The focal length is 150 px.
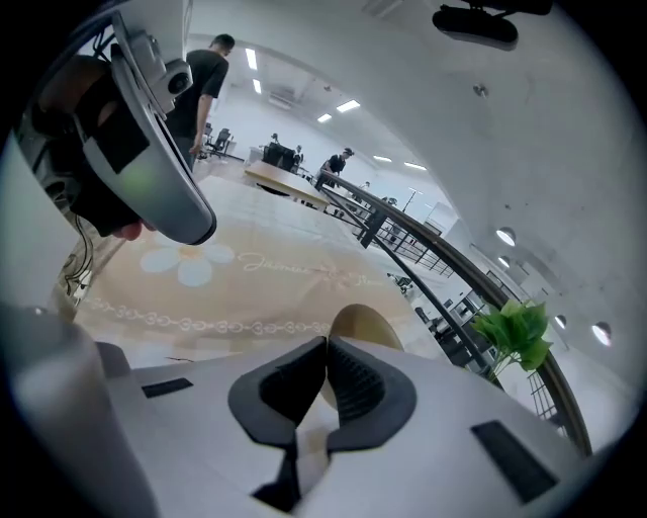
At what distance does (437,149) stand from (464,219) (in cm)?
277.6

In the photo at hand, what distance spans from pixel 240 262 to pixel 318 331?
21.0 centimetres

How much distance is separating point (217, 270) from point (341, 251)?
1.426 ft

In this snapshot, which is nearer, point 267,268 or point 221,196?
point 267,268

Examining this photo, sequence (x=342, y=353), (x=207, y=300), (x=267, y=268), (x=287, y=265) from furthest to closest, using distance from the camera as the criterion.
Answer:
(x=287, y=265), (x=267, y=268), (x=207, y=300), (x=342, y=353)

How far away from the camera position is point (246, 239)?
1.189 ft

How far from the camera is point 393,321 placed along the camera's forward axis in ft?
1.280

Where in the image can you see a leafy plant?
[516,334]

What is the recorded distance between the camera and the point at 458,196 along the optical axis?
2949 mm

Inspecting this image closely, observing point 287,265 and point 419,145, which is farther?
point 419,145

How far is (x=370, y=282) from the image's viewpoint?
0.504 meters

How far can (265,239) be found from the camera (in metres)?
0.405

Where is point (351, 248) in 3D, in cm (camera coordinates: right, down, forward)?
(10.4, -5.9, 68.0)

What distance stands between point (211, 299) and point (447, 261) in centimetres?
82.2

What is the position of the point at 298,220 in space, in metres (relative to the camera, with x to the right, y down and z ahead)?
(-0.128, -0.180, 0.647)

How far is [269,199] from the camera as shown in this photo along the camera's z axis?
689 millimetres

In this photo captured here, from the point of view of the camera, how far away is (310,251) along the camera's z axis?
0.477m

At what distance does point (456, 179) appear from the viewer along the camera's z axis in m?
2.515
